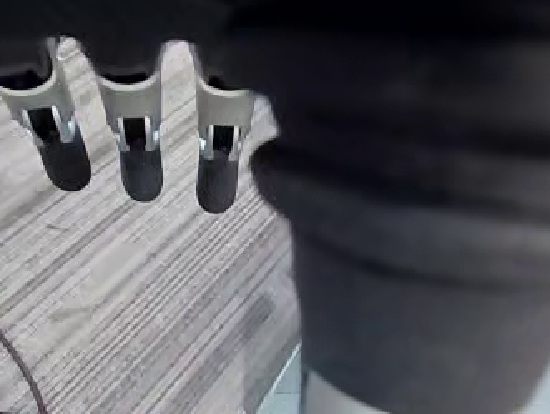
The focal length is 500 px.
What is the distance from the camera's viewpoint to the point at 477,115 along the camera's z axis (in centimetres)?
4.3

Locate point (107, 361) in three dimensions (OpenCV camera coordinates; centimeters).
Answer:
(-19.4, 17.7, 54.6)

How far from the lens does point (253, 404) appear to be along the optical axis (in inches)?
24.66

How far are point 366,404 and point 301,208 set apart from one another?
0.104ft

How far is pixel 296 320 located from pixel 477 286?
679 millimetres

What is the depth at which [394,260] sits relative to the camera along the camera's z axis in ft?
0.171

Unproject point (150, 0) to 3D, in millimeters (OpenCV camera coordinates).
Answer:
(-13, -20, 54)

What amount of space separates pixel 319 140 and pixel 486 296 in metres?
0.022

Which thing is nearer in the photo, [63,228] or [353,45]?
[353,45]

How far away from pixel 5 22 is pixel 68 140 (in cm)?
9.2

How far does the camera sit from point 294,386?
0.575m

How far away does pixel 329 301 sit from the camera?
6.2cm

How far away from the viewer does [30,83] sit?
0.097 meters

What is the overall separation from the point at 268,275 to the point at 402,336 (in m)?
0.659

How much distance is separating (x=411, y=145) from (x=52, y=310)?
0.566 meters

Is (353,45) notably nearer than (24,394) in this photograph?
Yes

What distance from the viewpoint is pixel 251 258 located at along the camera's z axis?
0.705 metres

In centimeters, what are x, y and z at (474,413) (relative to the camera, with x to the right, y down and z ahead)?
(2.4, 2.5, 6.1)

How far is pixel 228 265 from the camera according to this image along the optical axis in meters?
0.680

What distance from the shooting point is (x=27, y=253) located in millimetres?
541
